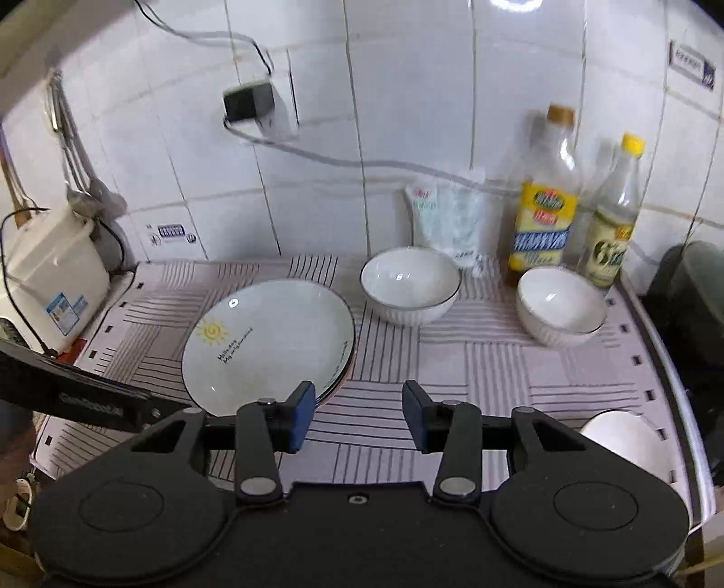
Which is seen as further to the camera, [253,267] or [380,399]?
[253,267]

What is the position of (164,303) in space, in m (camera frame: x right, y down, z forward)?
(-0.317, -0.017, 0.486)

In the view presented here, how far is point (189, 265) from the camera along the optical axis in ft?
1.836

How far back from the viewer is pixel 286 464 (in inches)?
11.02

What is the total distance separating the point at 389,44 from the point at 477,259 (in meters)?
0.309

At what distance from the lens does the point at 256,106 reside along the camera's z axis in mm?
321

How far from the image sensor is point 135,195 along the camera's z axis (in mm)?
483

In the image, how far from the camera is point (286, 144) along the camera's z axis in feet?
1.355

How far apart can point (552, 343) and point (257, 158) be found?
0.459 m

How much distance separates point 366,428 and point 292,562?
0.904ft

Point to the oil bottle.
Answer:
(545,213)

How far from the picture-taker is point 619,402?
276 mm

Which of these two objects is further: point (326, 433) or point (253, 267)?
point (253, 267)

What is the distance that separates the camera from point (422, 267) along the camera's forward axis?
0.421 meters

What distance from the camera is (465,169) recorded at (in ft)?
1.312

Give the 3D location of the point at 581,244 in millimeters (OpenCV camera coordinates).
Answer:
(343, -106, 425)

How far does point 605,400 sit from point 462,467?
339mm

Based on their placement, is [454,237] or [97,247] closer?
[454,237]
